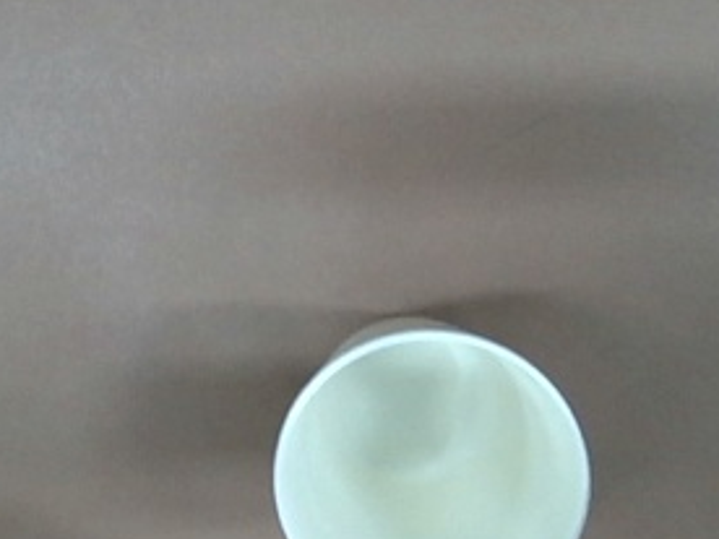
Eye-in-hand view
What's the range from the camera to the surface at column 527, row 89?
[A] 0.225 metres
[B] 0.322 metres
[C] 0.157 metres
B
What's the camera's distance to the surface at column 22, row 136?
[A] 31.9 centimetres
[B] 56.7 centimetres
A
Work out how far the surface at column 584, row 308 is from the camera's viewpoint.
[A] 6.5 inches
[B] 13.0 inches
B
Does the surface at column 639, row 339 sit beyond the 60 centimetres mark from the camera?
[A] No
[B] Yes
A
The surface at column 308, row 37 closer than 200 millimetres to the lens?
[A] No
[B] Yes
A
